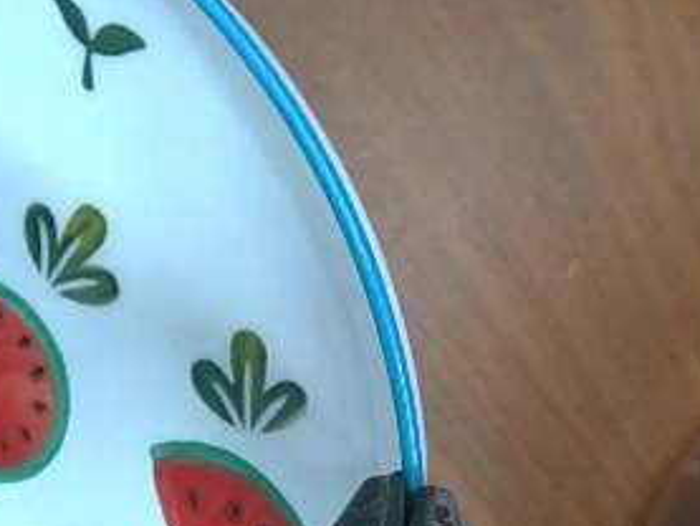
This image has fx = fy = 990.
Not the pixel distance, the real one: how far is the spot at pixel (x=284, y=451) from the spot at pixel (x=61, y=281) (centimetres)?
4.8 cm

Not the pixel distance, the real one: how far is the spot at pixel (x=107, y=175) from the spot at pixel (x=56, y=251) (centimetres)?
1.6 cm

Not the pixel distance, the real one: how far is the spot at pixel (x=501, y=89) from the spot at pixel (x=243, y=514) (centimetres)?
15.1 cm

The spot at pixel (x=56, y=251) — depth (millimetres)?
175 mm

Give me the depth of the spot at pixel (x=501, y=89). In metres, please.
0.279 m

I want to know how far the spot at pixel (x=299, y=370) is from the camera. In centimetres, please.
16.9 cm

